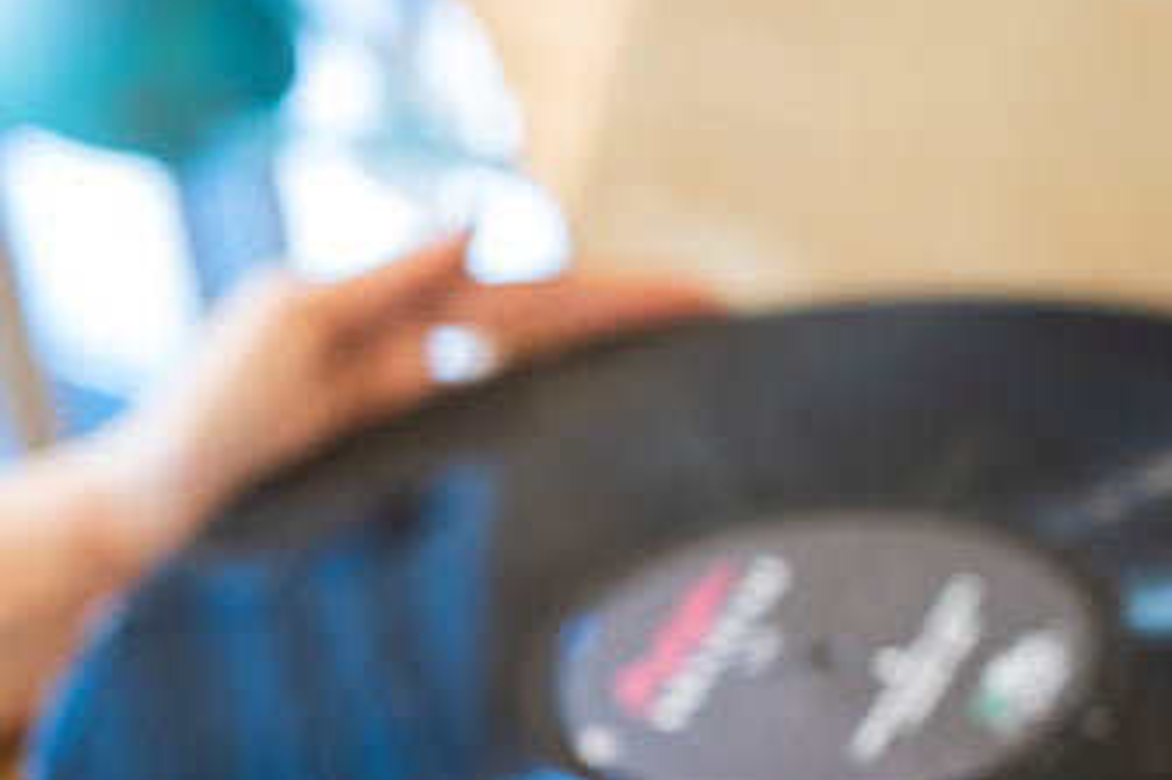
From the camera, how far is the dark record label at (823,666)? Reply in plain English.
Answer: The dark record label at (823,666) lies at roughly 65.0 centimeters from the camera.
